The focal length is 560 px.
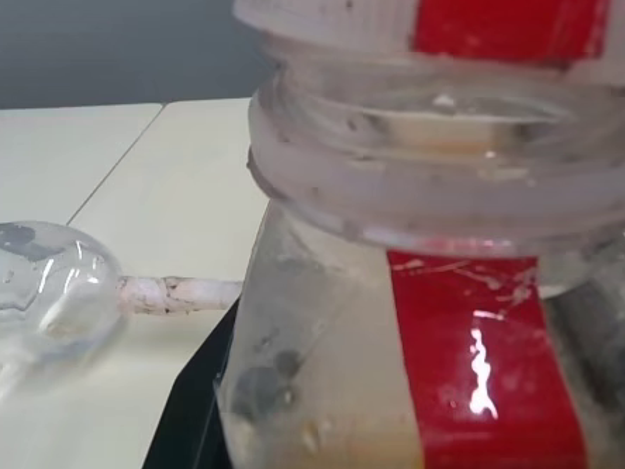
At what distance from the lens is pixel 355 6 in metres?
0.065

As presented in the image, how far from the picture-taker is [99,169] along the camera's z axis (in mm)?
454

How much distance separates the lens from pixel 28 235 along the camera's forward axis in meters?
0.254

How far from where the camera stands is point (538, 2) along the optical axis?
0.192ft

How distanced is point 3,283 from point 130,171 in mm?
218

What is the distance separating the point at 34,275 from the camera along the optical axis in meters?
0.245

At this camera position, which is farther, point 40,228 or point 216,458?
point 40,228

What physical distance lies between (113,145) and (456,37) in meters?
0.476

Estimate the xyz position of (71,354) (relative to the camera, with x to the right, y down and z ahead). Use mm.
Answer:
(-114, 57, 274)

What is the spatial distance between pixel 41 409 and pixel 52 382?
14mm

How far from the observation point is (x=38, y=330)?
0.247 metres

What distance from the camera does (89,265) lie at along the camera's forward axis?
25.6 centimetres

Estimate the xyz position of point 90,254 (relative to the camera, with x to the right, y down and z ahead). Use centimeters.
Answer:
(-10.1, 0.9, 26.1)

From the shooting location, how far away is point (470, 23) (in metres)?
0.061

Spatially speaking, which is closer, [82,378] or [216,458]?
[216,458]

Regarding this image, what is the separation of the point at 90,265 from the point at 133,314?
0.046 metres

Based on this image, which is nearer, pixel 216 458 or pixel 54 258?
pixel 216 458

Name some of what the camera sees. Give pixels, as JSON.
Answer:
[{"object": "clear wine glass", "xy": [13, 293]}]
